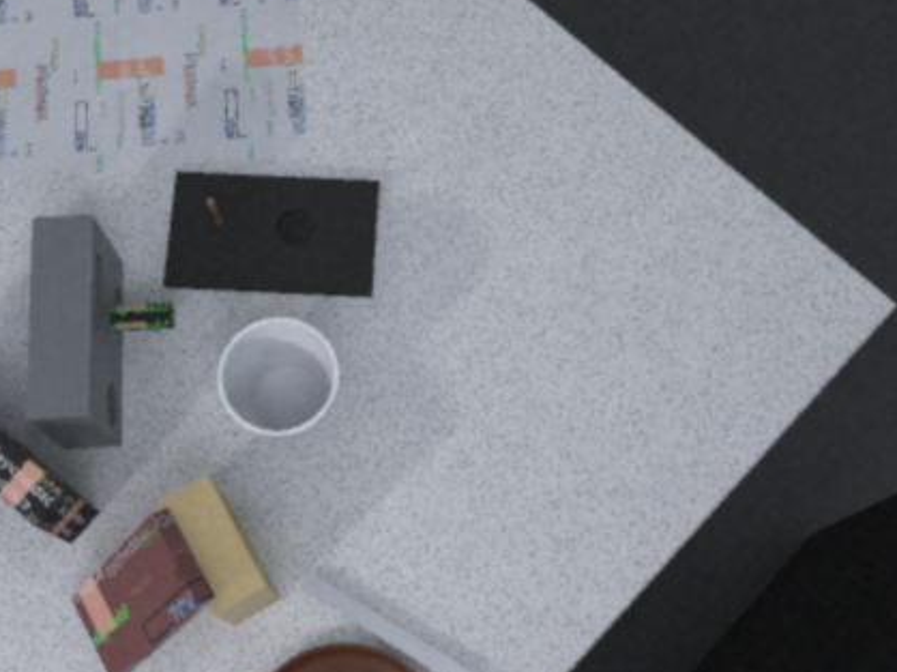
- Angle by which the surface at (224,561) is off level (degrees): 0
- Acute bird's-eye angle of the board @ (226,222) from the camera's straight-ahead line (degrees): 89
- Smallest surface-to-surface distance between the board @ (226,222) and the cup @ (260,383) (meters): 0.052
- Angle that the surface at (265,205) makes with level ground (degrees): 0
